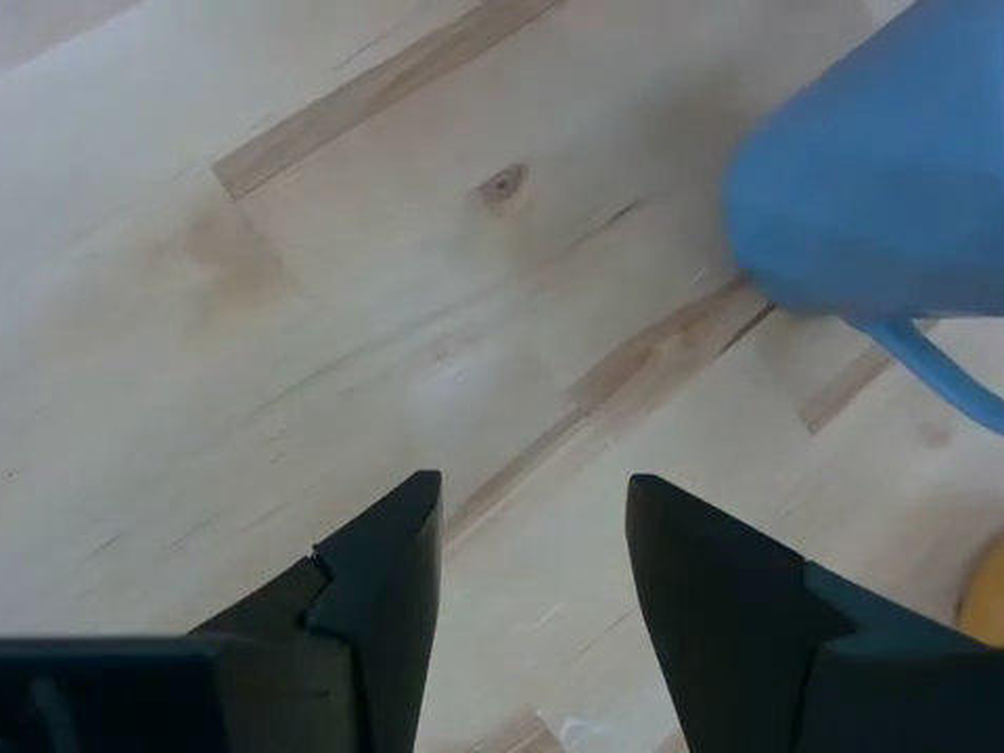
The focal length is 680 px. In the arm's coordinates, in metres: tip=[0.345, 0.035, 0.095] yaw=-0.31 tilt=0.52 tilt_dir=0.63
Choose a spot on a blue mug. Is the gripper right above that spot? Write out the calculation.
Blue mug: at (933, 185)
Spot straight below the gripper: (408, 472)
Gap right in the image ~ 0.101 m
Gap up in the image ~ 0.067 m
Image right, in the arm's axes = (cos(yaw), sin(yaw)) = (cos(-0.31), sin(-0.31)) = (0.952, -0.305)
Image up, in the arm's axes = (-sin(yaw), cos(yaw)) = (0.305, 0.952)
Move = gap right * image right + gap up * image up = 0.101 * (0.952, -0.305) + 0.067 * (0.305, 0.952) = (0.117, 0.033) m
Target = tip + move = (0.345, 0.035) + (0.117, 0.033) = (0.462, 0.068) m
Distance to move = sqrt(0.117**2 + 0.033**2) = 0.122 m
Lined up (within 0.02 m)? 0.122 >= 0.02, so no
